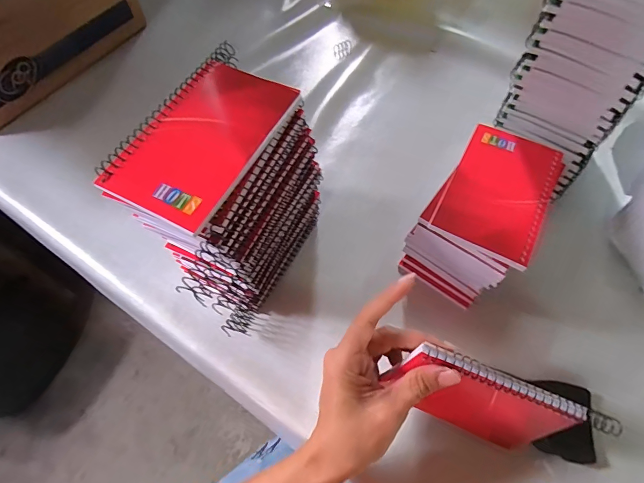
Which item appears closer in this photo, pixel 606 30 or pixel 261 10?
pixel 606 30

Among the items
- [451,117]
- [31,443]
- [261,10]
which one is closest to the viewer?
[451,117]

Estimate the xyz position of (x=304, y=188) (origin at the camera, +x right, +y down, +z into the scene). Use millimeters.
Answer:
(-16, -49, 361)

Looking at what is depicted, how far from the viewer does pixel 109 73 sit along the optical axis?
55.9cm

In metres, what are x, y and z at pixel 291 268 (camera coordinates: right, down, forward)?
(-0.033, 0.029, 0.413)

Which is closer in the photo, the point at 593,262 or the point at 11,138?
the point at 593,262

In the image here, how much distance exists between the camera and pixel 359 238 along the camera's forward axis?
0.433 metres

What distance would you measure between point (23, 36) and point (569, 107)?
60.7cm

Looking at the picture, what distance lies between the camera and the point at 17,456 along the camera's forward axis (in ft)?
3.305

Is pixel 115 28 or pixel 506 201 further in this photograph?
pixel 115 28

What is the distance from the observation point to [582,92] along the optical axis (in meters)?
0.333

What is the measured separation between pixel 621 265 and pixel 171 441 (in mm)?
1071

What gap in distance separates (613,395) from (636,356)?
0.146 ft

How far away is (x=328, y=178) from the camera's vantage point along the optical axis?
0.469 metres

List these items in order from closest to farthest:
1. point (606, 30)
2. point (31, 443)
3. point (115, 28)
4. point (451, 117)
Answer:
point (606, 30)
point (451, 117)
point (115, 28)
point (31, 443)

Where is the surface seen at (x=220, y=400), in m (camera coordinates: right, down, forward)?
(-0.278, 0.437, 1.074)

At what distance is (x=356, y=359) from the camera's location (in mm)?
265

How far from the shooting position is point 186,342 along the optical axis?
0.378m

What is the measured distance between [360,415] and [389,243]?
20.8cm

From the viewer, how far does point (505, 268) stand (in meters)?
0.315

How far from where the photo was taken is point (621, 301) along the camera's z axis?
0.389 meters

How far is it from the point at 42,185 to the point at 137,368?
2.646ft

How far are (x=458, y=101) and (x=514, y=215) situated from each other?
23.3cm
